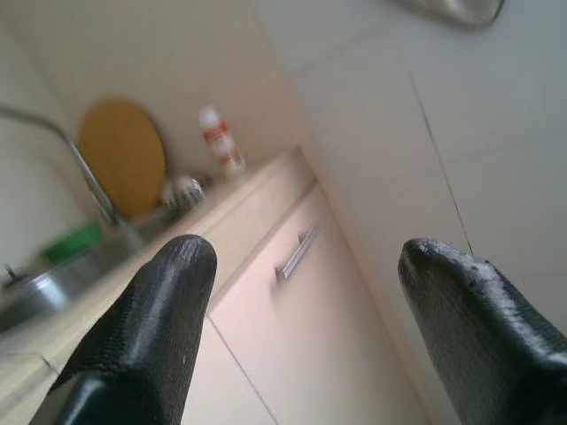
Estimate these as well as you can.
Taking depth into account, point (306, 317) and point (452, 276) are fifty-two centimetres apart.
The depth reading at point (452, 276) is seven centimetres.
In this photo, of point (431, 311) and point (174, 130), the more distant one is point (174, 130).
